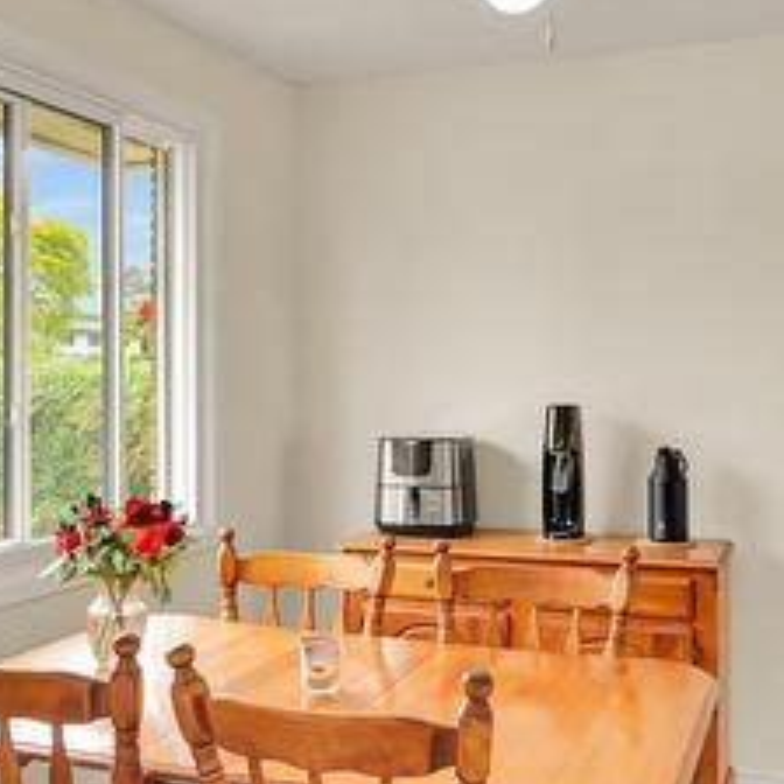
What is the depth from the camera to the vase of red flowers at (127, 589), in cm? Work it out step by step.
Edges: (99, 495), (99, 666)
Actual size parallel to the image plane ≈ 35.0 cm
Size in the image = 666 - 495 = 171 px
Focal length ≈ 1120 px
Depth = focal length * actual size / size in the image = 1120 * 35.0 / 171 = 229.2 cm
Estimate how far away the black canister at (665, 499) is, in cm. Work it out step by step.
Edges: (667, 444), (667, 542)
Actual size parallel to the image plane ≈ 31.1 cm
Size in the image = 542 - 444 = 98 px
Depth = focal length * actual size / size in the image = 1120 * 31.1 / 98 = 355.4 cm
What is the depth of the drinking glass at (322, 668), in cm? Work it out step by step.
Edges: (319, 633), (319, 696)
Actual size parallel to the image plane ≈ 12.3 cm
Size in the image = 696 - 633 = 63 px
Depth = focal length * actual size / size in the image = 1120 * 12.3 / 63 = 218.7 cm
